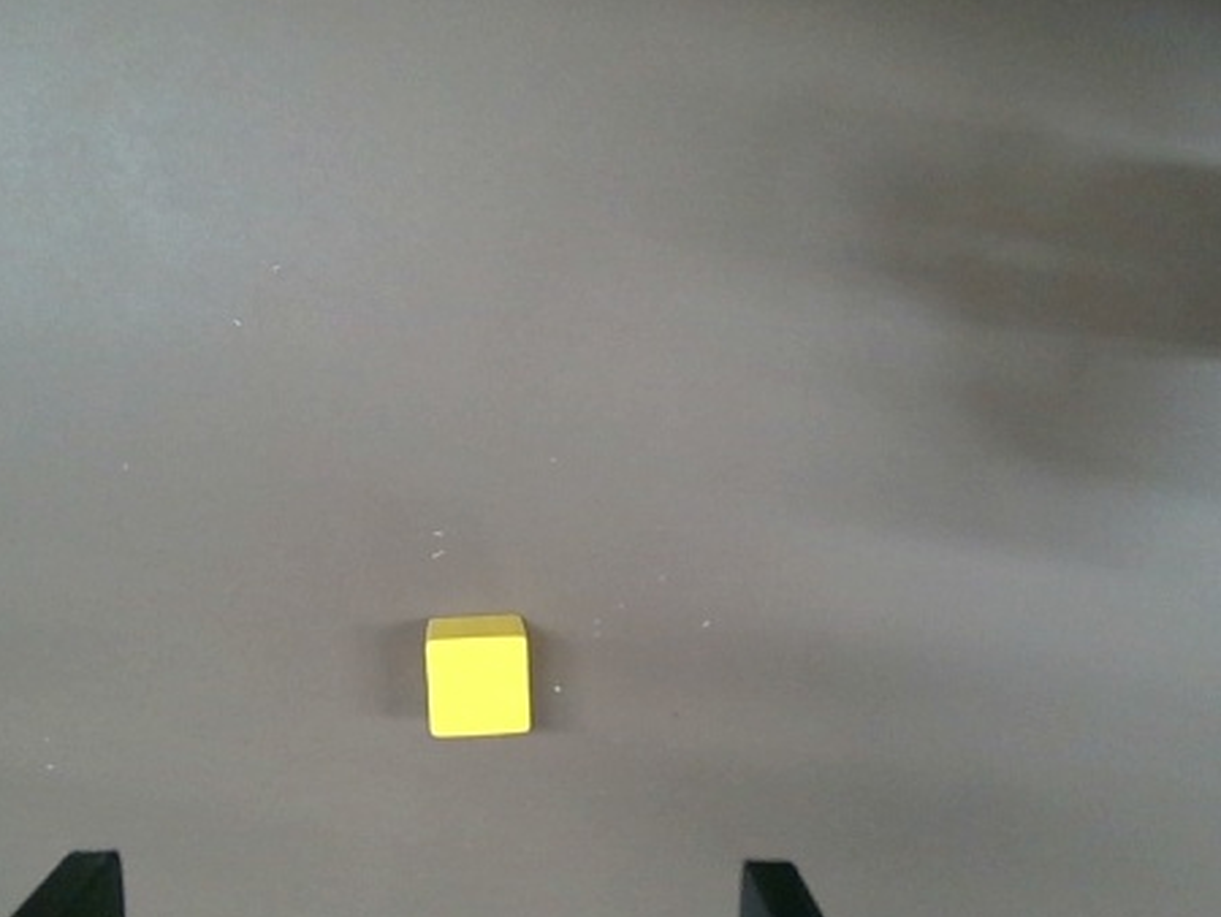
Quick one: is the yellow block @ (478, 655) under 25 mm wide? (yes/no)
no
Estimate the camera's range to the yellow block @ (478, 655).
519 mm
